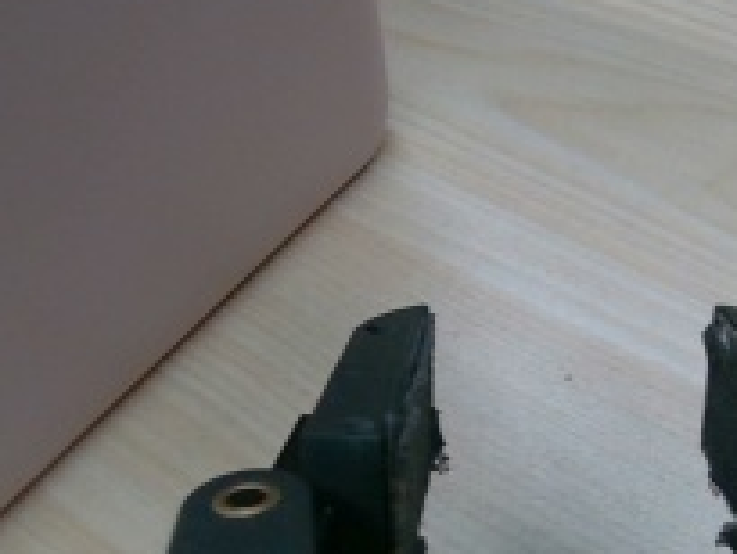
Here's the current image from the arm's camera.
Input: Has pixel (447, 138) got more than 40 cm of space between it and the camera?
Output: No.
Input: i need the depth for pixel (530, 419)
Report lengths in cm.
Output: 14.3 cm.
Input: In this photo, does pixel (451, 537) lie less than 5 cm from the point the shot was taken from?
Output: No.
